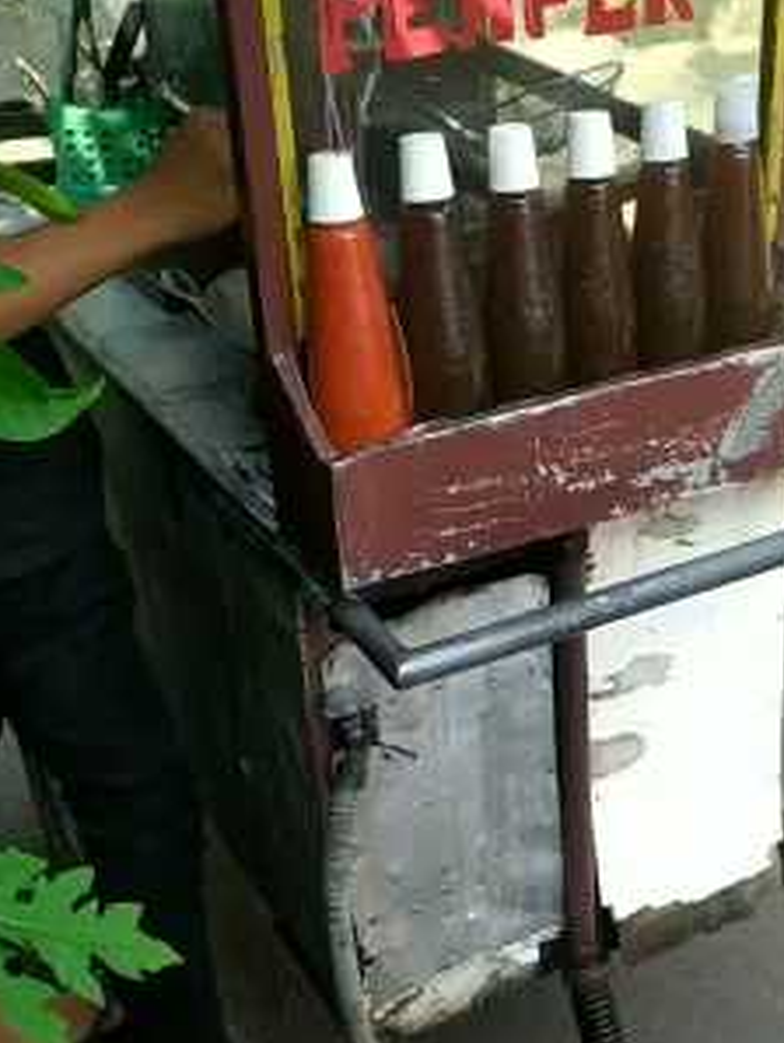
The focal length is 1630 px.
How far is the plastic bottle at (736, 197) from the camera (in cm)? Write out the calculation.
Edge pixels: (729, 78), (741, 347)
Physical size ≈ 31.6 cm
Size in pixels = √((741 − 729)² + (347 − 78)²) = 269 px
Distance = focal length × physical size ÷ size in pixels = 1630 × 31.6 ÷ 269 = 191.5 cm
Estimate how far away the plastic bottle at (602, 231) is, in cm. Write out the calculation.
Edge pixels: (593, 109), (602, 382)
Physical size ≈ 30.6 cm
Size in pixels = √((602 − 593)² + (382 − 109)²) = 273 px
Distance = focal length × physical size ÷ size in pixels = 1630 × 30.6 ÷ 273 = 182.7 cm
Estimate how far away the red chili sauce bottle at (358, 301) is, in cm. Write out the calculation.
Edge pixels: (323, 149), (372, 447)
Physical size ≈ 32.0 cm
Size in pixels = √((372 − 323)² + (447 − 149)²) = 302 px
Distance = focal length × physical size ÷ size in pixels = 1630 × 32.0 ÷ 302 = 172.7 cm
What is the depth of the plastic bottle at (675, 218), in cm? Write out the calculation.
Edge pixels: (663, 101), (675, 365)
Physical size ≈ 30.2 cm
Size in pixels = √((675 − 663)² + (365 − 101)²) = 264 px
Distance = focal length × physical size ÷ size in pixels = 1630 × 30.2 ÷ 264 = 186.5 cm
